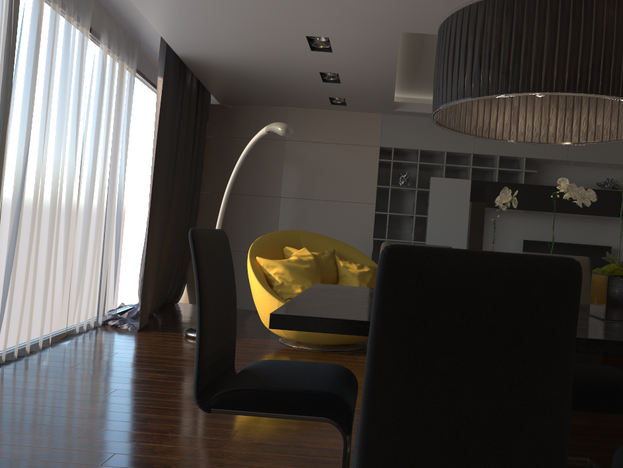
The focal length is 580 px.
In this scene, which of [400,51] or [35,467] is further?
[400,51]

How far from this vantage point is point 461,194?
686 cm

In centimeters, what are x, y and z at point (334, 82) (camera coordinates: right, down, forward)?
(24, -152, 582)

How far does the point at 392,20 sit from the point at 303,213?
134 inches

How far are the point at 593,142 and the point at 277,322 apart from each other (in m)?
1.48

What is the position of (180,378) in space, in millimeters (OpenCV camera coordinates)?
(-821, 913, 3807)

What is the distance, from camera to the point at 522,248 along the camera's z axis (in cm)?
713

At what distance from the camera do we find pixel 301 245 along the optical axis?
18.8 ft

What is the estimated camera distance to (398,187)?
6.95 meters

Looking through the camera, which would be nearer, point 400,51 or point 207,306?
point 207,306

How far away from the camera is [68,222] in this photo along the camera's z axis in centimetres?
460

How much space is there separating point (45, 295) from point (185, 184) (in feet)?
8.20

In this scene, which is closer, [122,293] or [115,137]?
[115,137]

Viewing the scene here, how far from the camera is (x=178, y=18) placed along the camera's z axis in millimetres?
4455

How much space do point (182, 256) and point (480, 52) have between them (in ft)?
18.6

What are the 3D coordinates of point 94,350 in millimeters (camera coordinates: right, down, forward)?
(-1587, 855, 4508)

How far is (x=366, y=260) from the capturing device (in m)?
5.88

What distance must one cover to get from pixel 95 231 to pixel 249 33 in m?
2.12

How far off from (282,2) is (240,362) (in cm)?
254

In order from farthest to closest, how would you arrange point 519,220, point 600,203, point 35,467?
1. point 519,220
2. point 600,203
3. point 35,467

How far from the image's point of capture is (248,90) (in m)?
6.49

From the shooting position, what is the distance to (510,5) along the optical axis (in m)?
1.62

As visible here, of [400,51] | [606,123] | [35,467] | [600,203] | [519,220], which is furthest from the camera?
[519,220]
